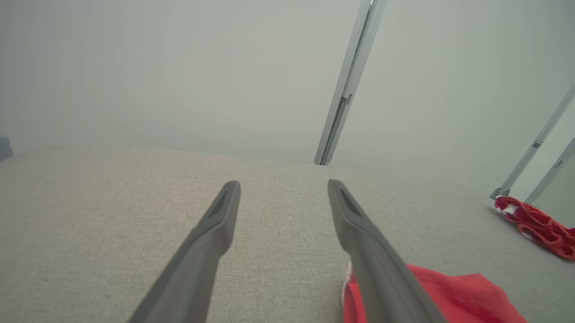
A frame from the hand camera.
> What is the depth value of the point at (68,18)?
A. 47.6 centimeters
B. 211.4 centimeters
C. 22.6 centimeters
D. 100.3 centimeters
A.
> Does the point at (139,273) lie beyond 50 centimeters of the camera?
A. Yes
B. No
B.
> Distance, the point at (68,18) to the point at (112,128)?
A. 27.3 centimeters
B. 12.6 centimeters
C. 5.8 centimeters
A.
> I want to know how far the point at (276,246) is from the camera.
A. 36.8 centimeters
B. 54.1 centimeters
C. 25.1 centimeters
C.
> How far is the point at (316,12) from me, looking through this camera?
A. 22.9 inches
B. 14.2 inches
A.
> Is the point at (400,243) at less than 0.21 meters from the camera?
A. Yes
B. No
B.
